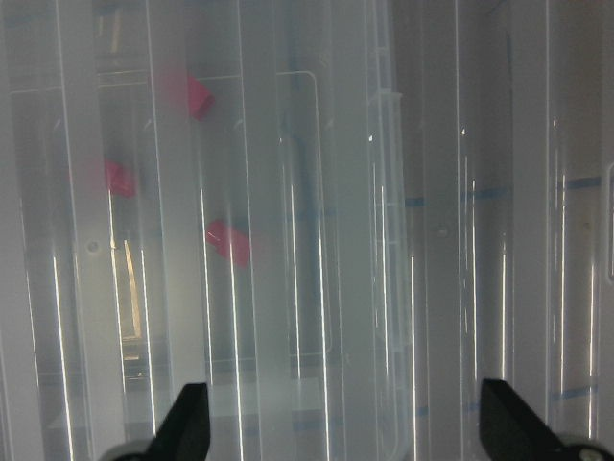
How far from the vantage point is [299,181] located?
30.5cm

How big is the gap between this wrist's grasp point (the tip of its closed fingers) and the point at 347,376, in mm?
166

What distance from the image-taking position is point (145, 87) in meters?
0.296

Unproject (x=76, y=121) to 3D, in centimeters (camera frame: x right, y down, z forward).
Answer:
(-15.8, -7.1, 29.6)

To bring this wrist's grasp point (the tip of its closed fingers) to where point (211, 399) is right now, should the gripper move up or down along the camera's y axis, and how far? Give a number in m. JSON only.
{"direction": "down", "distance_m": 0.062}

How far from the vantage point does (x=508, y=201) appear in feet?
1.020

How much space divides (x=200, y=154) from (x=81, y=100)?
0.087m

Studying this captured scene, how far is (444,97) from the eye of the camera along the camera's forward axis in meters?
0.304

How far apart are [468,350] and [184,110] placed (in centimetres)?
26.0

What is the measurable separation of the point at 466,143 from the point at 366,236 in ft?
0.309

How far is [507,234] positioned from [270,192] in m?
0.169

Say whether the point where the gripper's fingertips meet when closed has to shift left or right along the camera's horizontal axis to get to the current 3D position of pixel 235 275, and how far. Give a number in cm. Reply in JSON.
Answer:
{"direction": "left", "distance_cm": 6.5}

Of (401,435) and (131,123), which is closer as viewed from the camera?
(131,123)

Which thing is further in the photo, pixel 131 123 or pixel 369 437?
pixel 369 437

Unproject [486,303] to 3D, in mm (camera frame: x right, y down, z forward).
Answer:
(124, 54, 317)

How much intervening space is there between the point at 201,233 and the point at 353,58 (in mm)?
158

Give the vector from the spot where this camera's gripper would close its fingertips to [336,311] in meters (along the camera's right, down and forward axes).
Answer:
(0.006, -0.001, 0.154)

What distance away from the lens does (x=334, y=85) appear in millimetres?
301

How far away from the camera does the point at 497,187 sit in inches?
12.20

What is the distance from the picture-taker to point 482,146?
1.008 feet

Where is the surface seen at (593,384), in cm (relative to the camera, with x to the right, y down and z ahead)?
(20.6, 11.5, 32.4)

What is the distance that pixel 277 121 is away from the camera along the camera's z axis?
0.989ft

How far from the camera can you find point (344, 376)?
0.318 metres

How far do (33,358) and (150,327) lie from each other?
85mm
